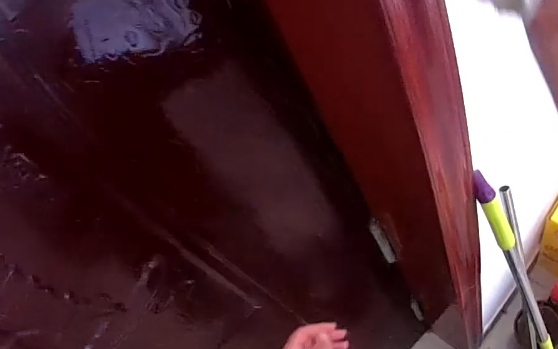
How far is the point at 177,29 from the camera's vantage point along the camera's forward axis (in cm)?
37.6

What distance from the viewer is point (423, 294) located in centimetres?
107.4

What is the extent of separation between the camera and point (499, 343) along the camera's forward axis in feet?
3.716

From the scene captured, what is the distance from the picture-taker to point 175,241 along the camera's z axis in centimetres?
50.2

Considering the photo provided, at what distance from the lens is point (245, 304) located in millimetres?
625

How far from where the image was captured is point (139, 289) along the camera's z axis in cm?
48.5
